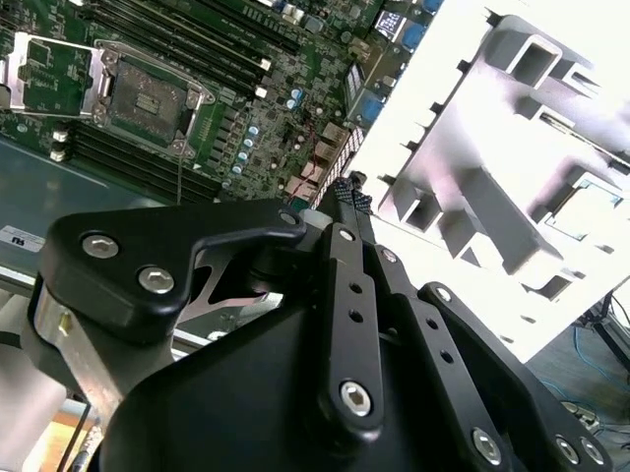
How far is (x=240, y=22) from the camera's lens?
0.30 metres

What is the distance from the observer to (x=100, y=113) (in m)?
0.34

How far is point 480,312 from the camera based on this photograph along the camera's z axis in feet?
1.56

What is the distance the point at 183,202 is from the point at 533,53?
32.7cm

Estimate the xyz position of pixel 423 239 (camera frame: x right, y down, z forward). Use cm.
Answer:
(11.9, 0.6, 42.3)

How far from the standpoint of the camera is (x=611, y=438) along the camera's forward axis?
1981mm

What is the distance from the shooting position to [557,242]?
41.2cm

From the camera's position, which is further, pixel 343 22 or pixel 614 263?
pixel 614 263

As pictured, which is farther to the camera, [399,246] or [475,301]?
[475,301]

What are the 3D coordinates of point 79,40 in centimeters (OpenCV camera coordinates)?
(-18.9, -15.6, 31.2)

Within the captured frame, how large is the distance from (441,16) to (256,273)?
0.14 meters

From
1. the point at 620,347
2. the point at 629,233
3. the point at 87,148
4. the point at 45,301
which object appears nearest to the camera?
the point at 45,301

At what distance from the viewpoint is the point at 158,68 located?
31.8 cm

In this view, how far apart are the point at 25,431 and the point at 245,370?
452 millimetres

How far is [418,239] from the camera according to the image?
42.4 cm

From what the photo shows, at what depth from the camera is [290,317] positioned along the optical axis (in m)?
0.08

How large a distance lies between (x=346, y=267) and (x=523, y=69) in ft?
0.97

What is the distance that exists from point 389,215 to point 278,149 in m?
0.13

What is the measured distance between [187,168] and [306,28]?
0.590ft

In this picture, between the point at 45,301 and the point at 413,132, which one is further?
the point at 413,132

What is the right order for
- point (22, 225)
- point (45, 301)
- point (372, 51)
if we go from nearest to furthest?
point (45, 301) < point (372, 51) < point (22, 225)

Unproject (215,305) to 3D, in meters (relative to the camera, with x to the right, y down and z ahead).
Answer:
(-0.026, 0.019, 0.102)

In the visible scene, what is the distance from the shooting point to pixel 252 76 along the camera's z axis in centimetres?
32.0
